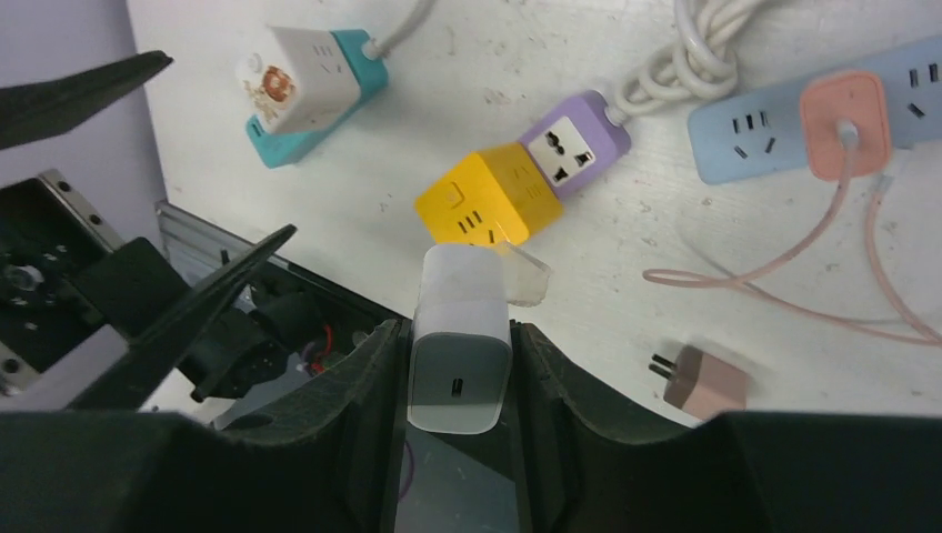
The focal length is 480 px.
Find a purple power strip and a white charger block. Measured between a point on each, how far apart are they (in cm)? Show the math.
Purple power strip: pixel (573, 144), depth ≈ 29.8 cm
White charger block: pixel (296, 77), depth ≈ 31.6 cm
Difference in the image plane ≈ 18.5 cm
Depth difference = 31.6 - 29.8 = 1.8 cm
Distance = √(difference in the image plane² + depth difference²) = √(18.5² + 1.8²) = 18.6 cm
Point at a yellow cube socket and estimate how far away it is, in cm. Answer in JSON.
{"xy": [489, 204], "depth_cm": 27.6}
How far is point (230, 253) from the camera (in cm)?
60.1
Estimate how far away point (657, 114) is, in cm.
29.6
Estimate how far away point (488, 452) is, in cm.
49.5
